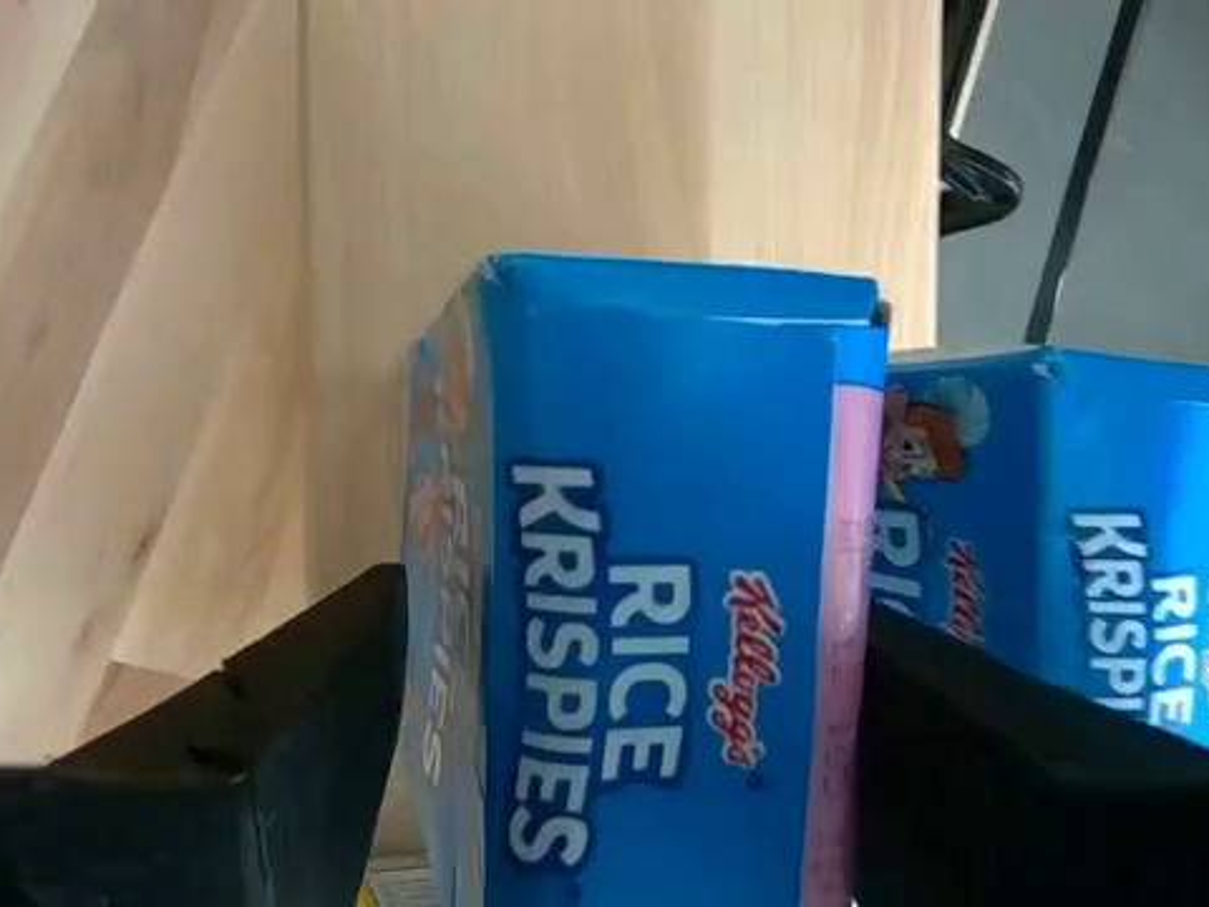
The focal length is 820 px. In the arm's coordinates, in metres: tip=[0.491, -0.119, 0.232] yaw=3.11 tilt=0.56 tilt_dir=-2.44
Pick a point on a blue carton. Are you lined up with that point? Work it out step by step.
Blue carton: at (653, 580)
Spot straight below the gripper: (403, 538)
Error right in the image ≈ -0.015 m (as if seen from straight overhead; perspective puts the point's pixel right of the landing spot)
Error up in the image ≈ 0.008 m (as if seen from straight overhead; perspective puts the point's pixel below the landing spot)
Image right, in the arm's axes = (cos(yaw), sin(yaw)) = (cos(3.11), sin(3.11)) = (-1.000, 0.032)
Image up, in the arm's axes = (-sin(yaw), cos(yaw)) = (-0.032, -1.000)
Move = error right * image right + error up * image up = -0.015 * (-1.000, 0.032) + 0.008 * (-0.032, -1.000) = (0.015, -0.008) m
New position = tip + move = (0.491, -0.119) + (0.015, -0.008) = (0.506, -0.127) m
Length of the move = sqrt(0.015^2 + (-0.008)^2) = 0.017 m
Lined up (within 0.02 m)? 0.017 < 0.02, so yes
